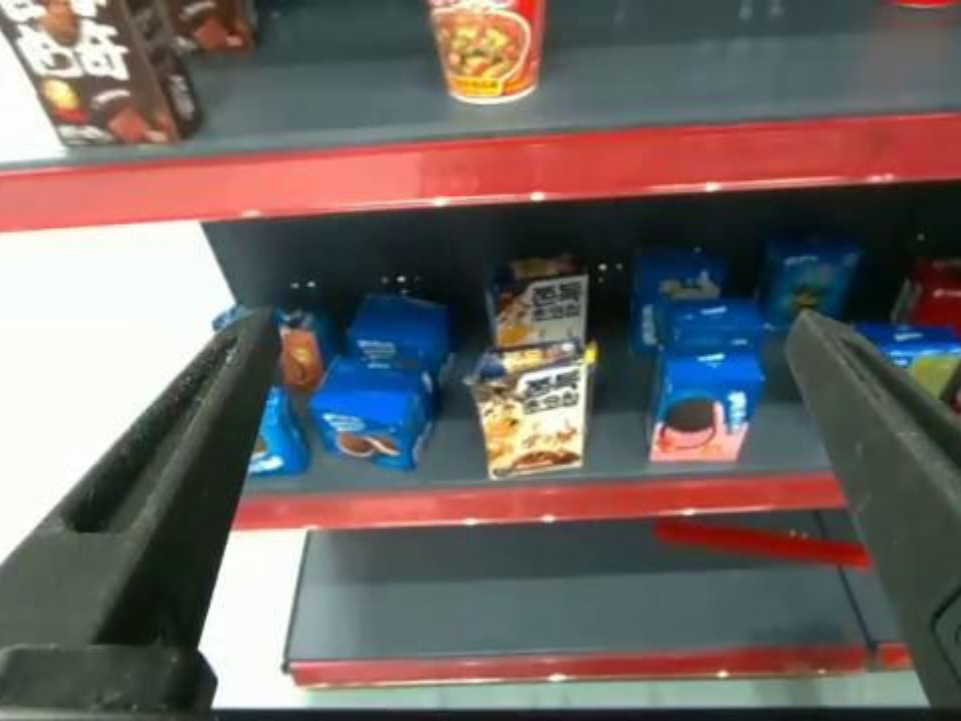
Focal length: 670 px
Q1. Grasp planning: width of the blue boxes (centimetres)? Number only.
A1. 13.2

